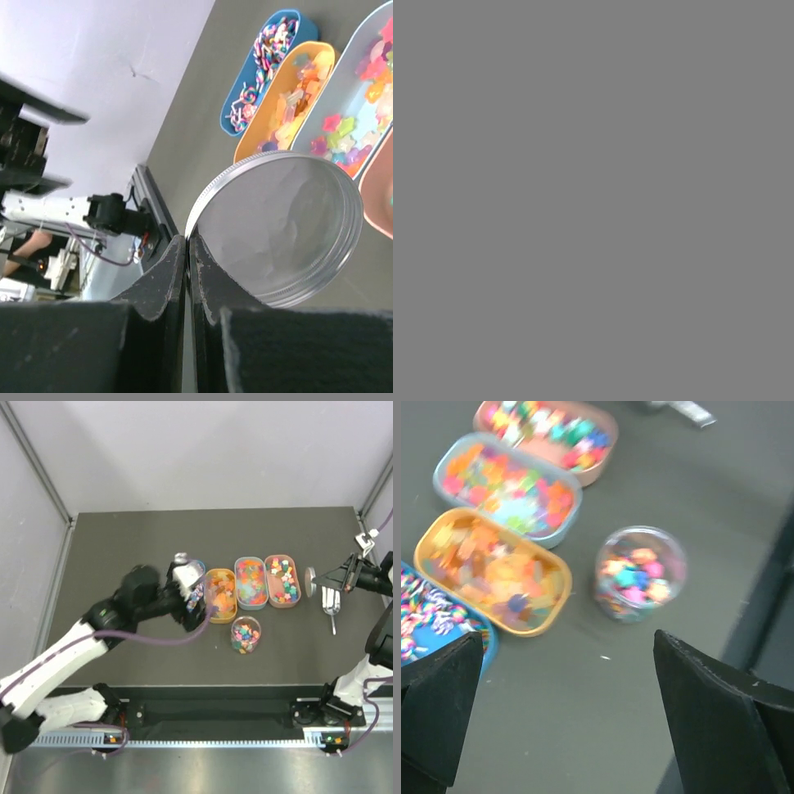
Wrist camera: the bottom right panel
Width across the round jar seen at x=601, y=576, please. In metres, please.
0.114 m
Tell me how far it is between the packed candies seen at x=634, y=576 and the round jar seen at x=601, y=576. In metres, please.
0.037 m
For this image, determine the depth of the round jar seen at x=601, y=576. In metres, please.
0.359 m
